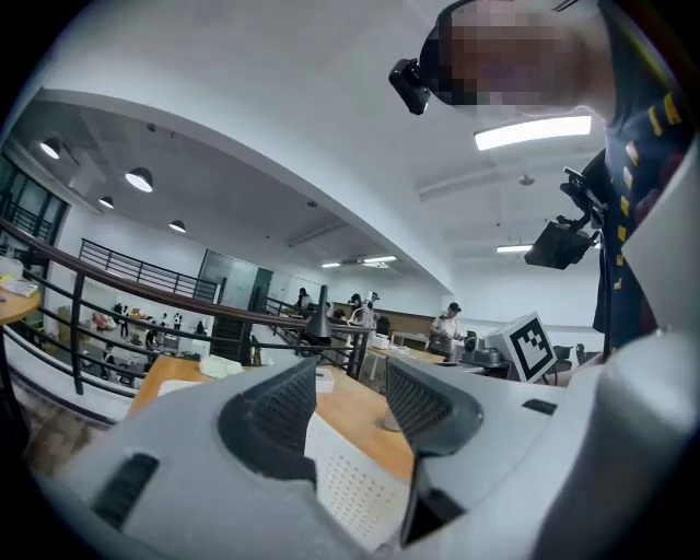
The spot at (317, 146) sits 137 centimeters from the camera.
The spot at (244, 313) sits 105 centimeters from the camera.
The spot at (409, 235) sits 248 centimeters from the camera.
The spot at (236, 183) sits 331 centimeters from the camera.
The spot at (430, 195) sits 261 centimeters from the camera.
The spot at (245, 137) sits 90 centimeters from the camera.
